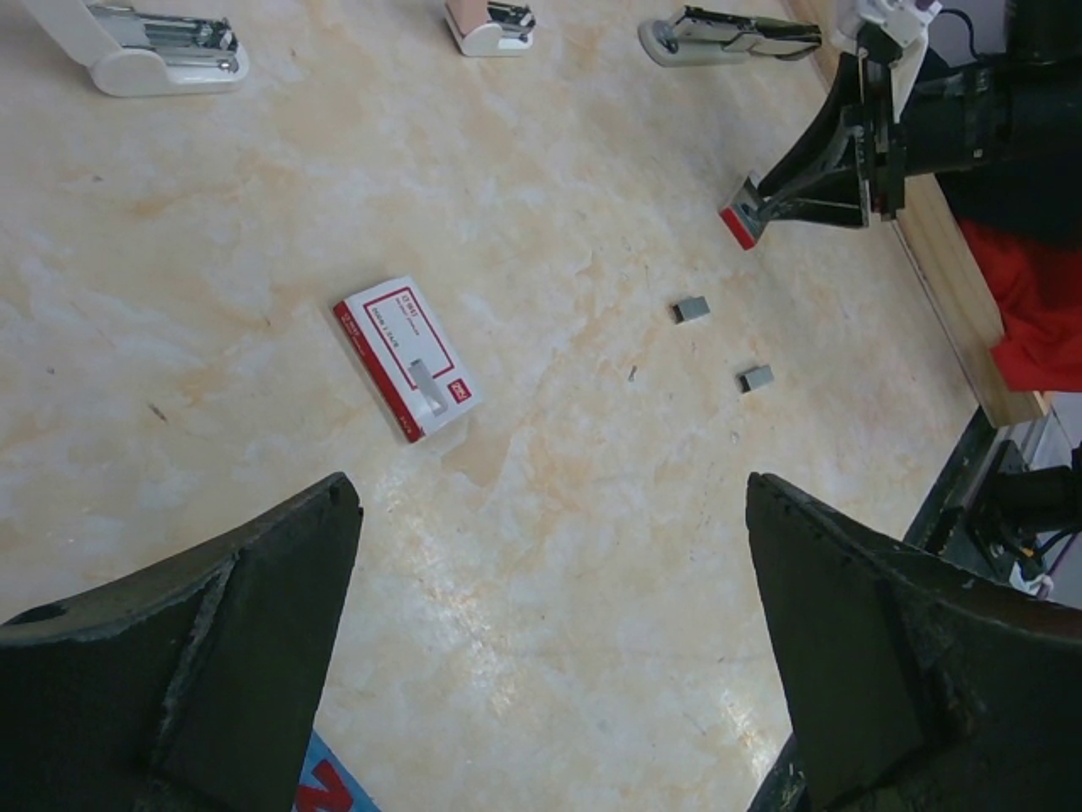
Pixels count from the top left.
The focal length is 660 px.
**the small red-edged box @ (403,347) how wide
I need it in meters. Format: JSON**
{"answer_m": 0.039}

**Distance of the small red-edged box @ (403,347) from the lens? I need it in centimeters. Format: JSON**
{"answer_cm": 29.1}

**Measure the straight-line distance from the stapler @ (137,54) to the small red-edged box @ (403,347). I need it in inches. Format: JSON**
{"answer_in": 5.8}

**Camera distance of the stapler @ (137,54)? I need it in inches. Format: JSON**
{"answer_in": 9.7}

